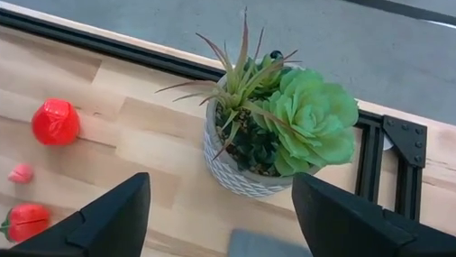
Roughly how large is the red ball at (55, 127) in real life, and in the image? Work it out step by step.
Real span ≈ 5.7 cm
Edge pixels: (55, 99), (55, 144)
Span in pixels = 144 − 99 = 45 px
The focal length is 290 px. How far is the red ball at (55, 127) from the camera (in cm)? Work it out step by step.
Depth = focal length × real span ÷ span in pixels = 290 × 5.7 ÷ 45 = 36.7 cm
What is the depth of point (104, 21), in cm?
144.0
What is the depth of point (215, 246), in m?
0.37
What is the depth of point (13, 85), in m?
0.42
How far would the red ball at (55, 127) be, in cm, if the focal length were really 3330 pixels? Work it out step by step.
Depth = focal length × real span ÷ span in pixels = 3330 × 5.7 ÷ 45 = 421.8 cm
